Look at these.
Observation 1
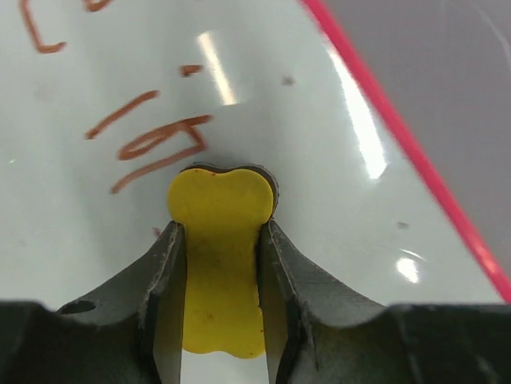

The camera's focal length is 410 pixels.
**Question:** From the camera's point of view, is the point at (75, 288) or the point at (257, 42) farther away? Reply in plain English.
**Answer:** Comparing the point at (257, 42) with the point at (75, 288), the object at greater depth is the point at (75, 288).

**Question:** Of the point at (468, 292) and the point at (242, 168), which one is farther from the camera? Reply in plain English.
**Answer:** Between the point at (242, 168) and the point at (468, 292), the more distant from the lens is the point at (468, 292).

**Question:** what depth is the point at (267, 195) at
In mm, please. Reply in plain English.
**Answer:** From where the picture was taken, the point at (267, 195) is about 134 mm away.

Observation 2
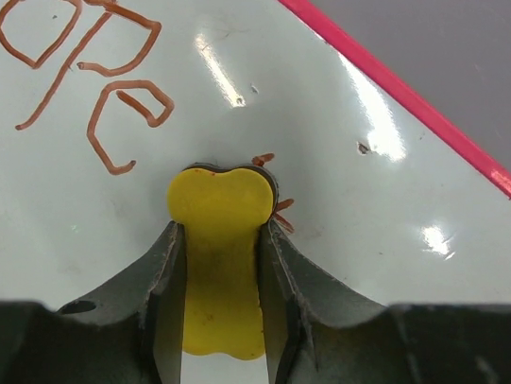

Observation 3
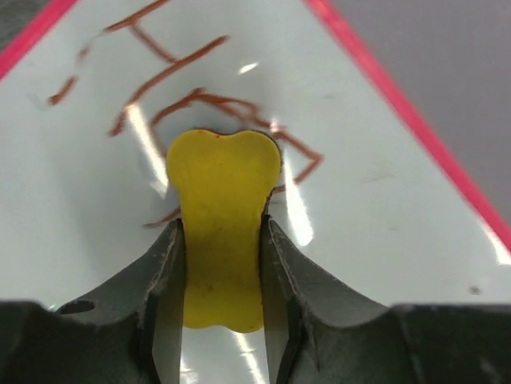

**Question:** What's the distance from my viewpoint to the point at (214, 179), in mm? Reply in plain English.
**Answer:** The range from the camera to the point at (214, 179) is 137 mm.

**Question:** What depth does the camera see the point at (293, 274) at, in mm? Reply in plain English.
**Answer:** The range from the camera to the point at (293, 274) is 95 mm.

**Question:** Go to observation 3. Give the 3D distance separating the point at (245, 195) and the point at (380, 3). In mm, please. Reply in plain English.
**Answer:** Going straight from the point at (245, 195) to the point at (380, 3) covers 311 mm.

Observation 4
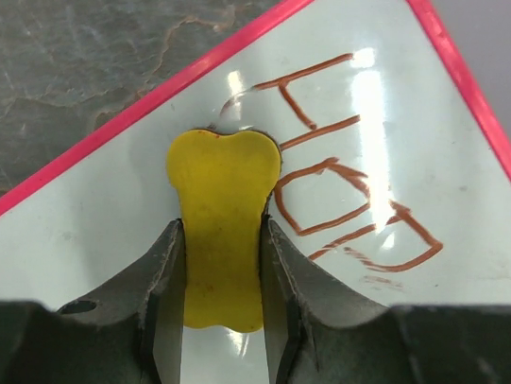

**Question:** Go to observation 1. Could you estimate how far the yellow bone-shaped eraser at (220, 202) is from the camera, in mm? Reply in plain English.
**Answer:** The yellow bone-shaped eraser at (220, 202) appears at a camera distance of 136 mm.

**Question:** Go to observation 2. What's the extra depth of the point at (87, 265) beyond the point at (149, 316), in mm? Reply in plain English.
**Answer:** The point at (87, 265) is more remote from the camera than the point at (149, 316) by 86 mm.

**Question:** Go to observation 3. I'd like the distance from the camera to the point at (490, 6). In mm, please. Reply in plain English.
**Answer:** The depth of the point at (490, 6) is 303 mm.

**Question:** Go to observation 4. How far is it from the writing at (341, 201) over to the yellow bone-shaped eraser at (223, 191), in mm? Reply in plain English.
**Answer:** distance from the writing at (341, 201) to the yellow bone-shaped eraser at (223, 191) is roughly 45 mm

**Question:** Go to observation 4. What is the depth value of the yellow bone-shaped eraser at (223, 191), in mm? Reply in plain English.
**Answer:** The distance between the lens and the yellow bone-shaped eraser at (223, 191) is 137 mm.

